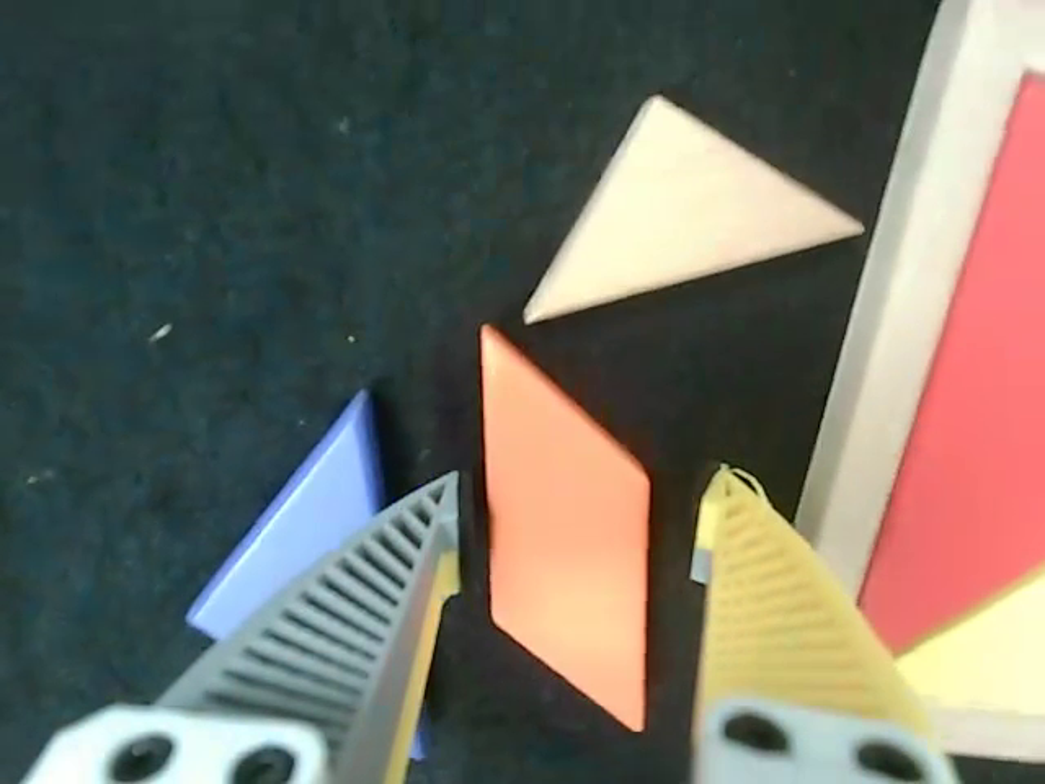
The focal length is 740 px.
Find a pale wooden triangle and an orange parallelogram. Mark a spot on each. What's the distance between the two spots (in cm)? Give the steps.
Pale wooden triangle: at (686, 213), depth ≈ 10.7 cm
Orange parallelogram: at (564, 523), depth ≈ 12.0 cm
Difference in the image plane ≈ 5.0 cm
Depth difference = 12.0 − 10.7 = 1.3 cm
Straight-line distance = √(difference in the image plane² + depth difference²) = √(5.0² + 1.3²) = 5.2 cm
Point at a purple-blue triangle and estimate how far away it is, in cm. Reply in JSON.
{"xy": [302, 515], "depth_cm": 11.7}
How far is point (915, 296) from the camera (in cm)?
11.0
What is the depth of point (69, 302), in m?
0.112
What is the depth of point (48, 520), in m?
0.123
